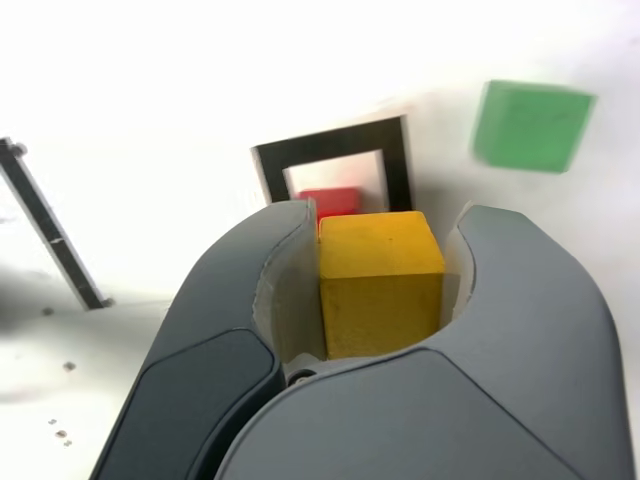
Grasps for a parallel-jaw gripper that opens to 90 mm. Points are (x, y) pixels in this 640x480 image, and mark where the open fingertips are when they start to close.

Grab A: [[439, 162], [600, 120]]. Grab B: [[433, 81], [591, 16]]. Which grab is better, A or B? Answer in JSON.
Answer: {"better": "A", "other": "slips"}

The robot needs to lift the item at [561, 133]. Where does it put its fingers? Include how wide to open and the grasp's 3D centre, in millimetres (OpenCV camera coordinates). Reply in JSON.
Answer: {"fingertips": [[440, 129], [596, 120]], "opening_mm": 84, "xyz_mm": [114, -66, 221]}

